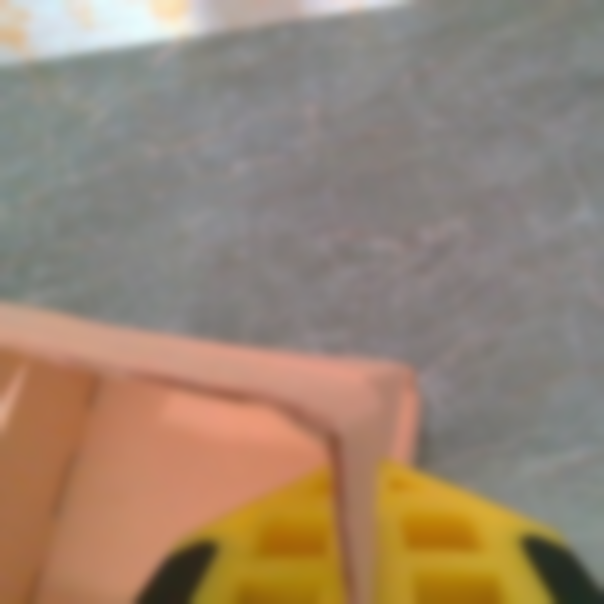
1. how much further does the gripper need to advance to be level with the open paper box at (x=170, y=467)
around 9.3 cm
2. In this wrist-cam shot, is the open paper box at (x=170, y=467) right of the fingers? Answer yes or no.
no
